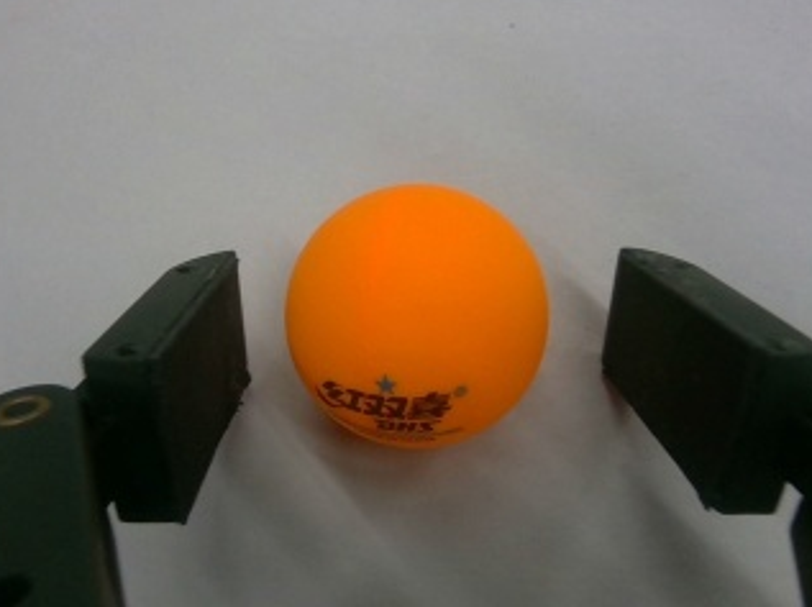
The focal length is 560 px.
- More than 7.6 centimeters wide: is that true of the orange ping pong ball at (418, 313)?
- No
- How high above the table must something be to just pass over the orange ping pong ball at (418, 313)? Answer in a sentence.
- Measured up from the table, the highest point of the orange ping pong ball at (418, 313) is at 3.3 centimeters.
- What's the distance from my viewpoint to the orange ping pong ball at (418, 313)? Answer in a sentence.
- From where the picture was taken, the orange ping pong ball at (418, 313) is about 7.2 centimeters away.
